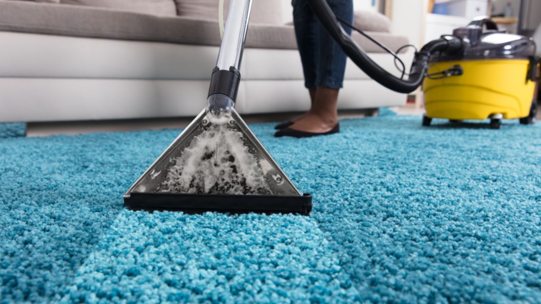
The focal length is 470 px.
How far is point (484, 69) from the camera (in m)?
1.830
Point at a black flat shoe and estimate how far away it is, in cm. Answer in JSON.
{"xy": [303, 133], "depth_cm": 161.6}
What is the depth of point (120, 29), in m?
1.783
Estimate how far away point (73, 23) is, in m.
1.710
